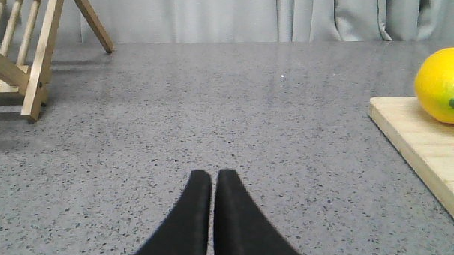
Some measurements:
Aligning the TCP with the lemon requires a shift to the right.
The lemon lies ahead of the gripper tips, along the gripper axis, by 19 cm.
